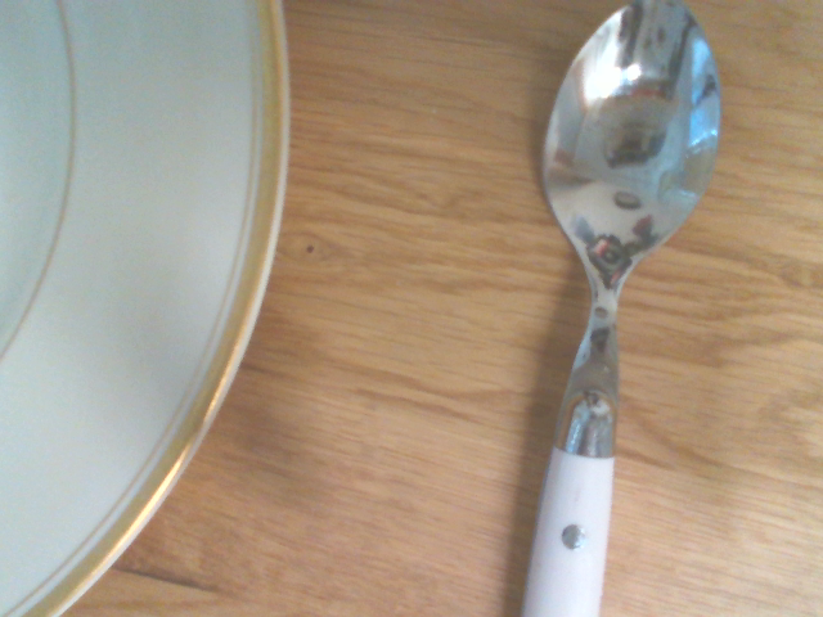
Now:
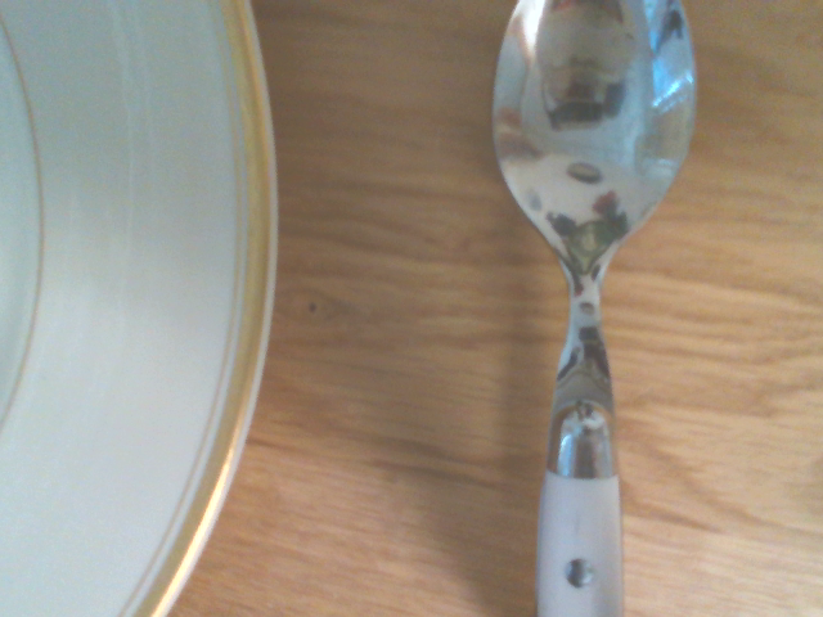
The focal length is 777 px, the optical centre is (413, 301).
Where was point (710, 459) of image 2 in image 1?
[662, 404]
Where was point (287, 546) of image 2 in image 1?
[275, 464]
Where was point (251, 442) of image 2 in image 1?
[244, 367]
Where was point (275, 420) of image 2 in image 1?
[269, 348]
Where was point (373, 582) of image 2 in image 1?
[352, 500]
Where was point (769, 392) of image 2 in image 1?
[718, 346]
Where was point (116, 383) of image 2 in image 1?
[131, 299]
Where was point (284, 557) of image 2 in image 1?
[273, 473]
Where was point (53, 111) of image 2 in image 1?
[85, 49]
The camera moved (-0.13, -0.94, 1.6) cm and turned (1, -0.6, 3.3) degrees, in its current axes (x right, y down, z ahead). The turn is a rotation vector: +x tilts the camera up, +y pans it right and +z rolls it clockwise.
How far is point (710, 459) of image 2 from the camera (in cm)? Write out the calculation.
In image 1: (662, 404)
Lens distortion: small
With the camera's turn undone = (662, 404) rotated by (-1, 0.6, -3.3) degrees = (678, 403)
Disparity in y = 403 − 459 = -56 px
Pixels from centre = 403 − 301 = 102 px
Depth = (focal length × move down − pixels from centre × move ahead) / disparity = (777 × (-0.94) − 102 × 1.6) / (-56) = (-730.38 − 163.2) / (-56) = -893.58 / (-56) = 16.0 cm
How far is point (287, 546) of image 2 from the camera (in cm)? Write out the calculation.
In image 1: (275, 464)
Lens distortion: small
With the camera's turn undone = (275, 464) rotated by (-1, 0.6, -3.3) degrees = (293, 485)
Disparity in y = 485 − 546 = -61 px
Pixels from centre = 485 − 301 = 184 px
Depth = (focal length × move down − pixels from centre × move ahead) / disparity = (777 × (-0.94) − 184 × 1.6) / (-61) = (-730.38 − 294.4) / (-61) = -1024.78 / (-61) = 16.8 cm
